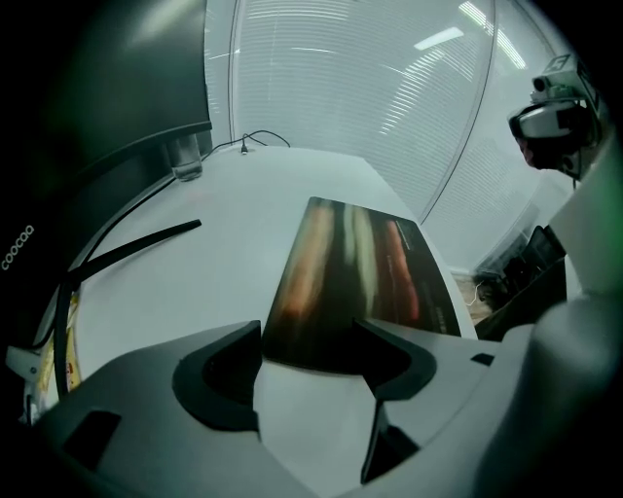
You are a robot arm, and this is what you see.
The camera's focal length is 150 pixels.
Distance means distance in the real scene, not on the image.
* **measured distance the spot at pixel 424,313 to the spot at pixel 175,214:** 35.3 centimetres
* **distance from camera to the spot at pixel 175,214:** 18.1 centimetres
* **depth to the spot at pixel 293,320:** 10.8 centimetres
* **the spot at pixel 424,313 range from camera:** 11.7 centimetres
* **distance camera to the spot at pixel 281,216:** 20.1 centimetres
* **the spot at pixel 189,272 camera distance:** 12.3 centimetres
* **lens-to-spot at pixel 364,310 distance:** 11.7 centimetres
